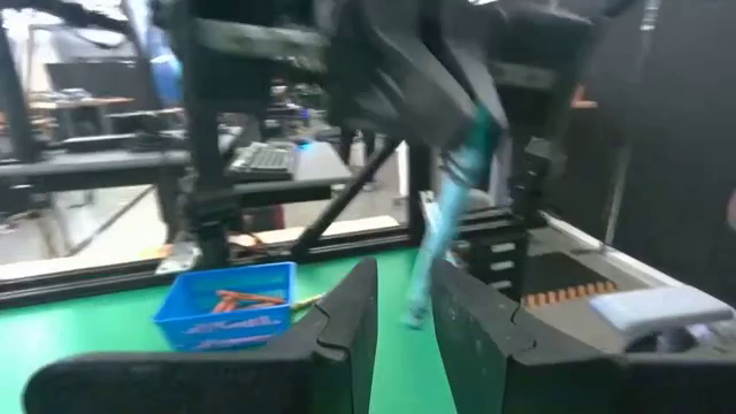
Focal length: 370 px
camera-to-spot at pixel (119,312) distance - 51.7 centimetres
which farther the spot at pixel (559,163) vs the spot at pixel (359,290) - the spot at pixel (559,163)
farthest of the spot at pixel (674,125) and the spot at pixel (135,156) - the spot at pixel (674,125)
the spot at pixel (135,156) ↔ the spot at pixel (674,125) distance - 250.6 centimetres
the spot at pixel (631,38) z-depth - 217.3 centimetres
depth reading for the spot at pixel (615,192) - 239.6 centimetres
Distance (the spot at pixel (559,163), the spot at pixel (615,192)) - 209.2 centimetres
